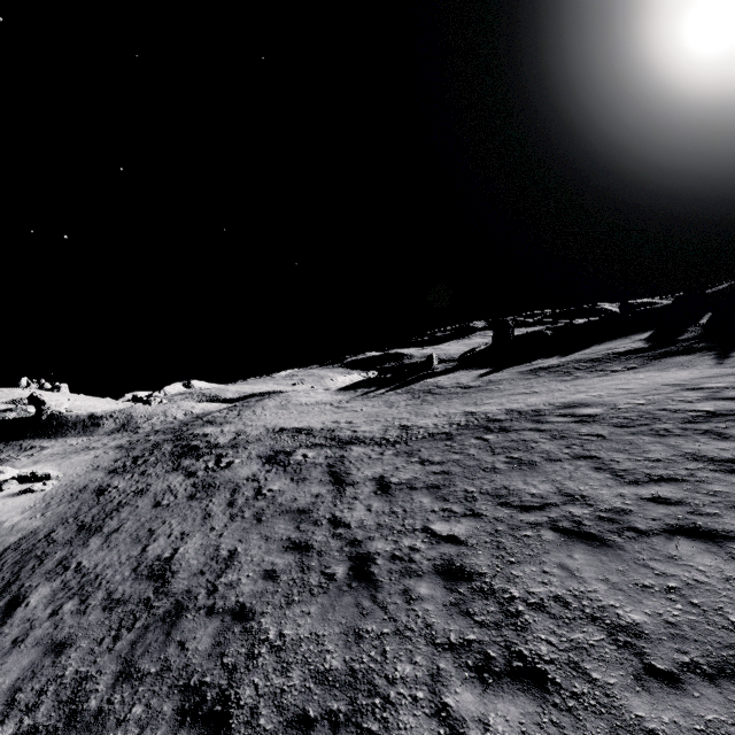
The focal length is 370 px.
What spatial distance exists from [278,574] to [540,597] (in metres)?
5.41

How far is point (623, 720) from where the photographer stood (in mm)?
3672

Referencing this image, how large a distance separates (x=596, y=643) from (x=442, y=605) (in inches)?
84.4

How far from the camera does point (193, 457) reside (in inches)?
851

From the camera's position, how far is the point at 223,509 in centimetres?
1326

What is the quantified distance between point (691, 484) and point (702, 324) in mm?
27644

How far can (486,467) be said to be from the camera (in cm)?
1114

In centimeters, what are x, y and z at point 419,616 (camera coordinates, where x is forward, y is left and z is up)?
(580, -82, -392)

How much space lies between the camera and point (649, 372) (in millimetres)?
19156

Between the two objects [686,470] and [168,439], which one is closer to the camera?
[686,470]

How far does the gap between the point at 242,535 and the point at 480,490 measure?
6880 millimetres

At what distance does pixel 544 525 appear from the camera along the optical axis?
24.0 feet

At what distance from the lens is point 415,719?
4230 millimetres

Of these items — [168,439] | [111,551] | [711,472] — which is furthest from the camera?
[168,439]

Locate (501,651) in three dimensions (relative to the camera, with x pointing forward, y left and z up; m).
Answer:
(4.79, -1.74, -3.71)

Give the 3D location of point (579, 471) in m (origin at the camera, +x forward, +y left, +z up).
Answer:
(9.33, -5.38, -2.64)

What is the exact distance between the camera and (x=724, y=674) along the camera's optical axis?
3834 mm

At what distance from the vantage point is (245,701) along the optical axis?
5.12m

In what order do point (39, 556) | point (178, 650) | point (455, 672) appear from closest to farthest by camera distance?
point (455, 672) → point (178, 650) → point (39, 556)

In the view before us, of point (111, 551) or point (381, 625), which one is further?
point (111, 551)

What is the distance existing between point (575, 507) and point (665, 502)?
1.54m

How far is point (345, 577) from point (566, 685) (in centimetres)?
427

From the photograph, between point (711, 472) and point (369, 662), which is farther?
point (711, 472)
